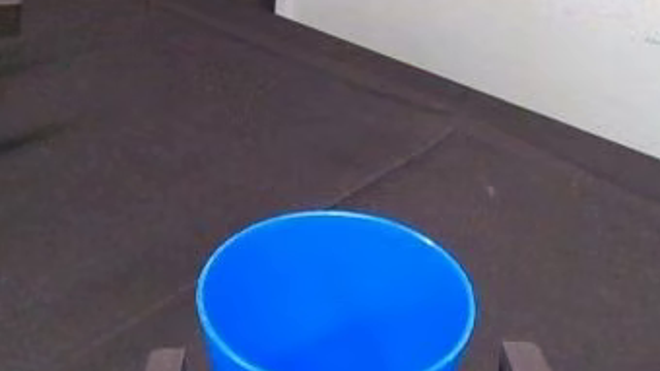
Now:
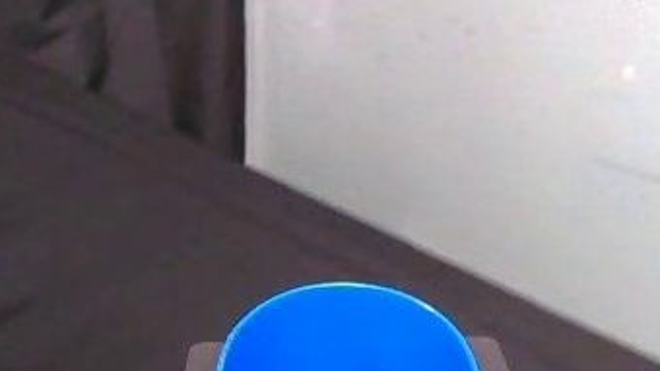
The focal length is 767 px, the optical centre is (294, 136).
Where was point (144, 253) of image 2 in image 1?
[189, 87]
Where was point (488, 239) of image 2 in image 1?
hidden
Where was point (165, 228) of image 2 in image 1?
[210, 67]
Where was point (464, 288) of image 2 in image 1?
[526, 123]
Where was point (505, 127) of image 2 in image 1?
[550, 9]
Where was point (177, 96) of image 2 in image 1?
out of view
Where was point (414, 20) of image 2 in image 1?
out of view
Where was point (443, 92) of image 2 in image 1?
out of view
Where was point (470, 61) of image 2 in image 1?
out of view
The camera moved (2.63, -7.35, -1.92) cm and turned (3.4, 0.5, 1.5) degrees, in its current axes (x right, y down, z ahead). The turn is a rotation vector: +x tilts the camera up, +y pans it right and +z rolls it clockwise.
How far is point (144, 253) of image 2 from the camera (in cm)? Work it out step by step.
Same point in image 1: (189, 87)
Lens distortion: small
Corrected for the turn = (189, 87) rotated by (-3.4, -0.5, -1.5) degrees = (182, 135)
Disparity in y = 135 - 253 = -118 px
Pixels from centre = 135 - 136 = -1 px
Depth = (focal length * move down - pixels from centre * move ahead) / disparity = (767 * (-7.35) - (-1) * (-1.92)) / (-118) = (-5637.45 - 1.92) / (-118) = -5639.37 / (-118) = 47.8 cm
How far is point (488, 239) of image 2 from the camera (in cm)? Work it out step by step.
Same point in image 1: hidden, so can't triangulate
Depth by eye ≈ 80.6 cm
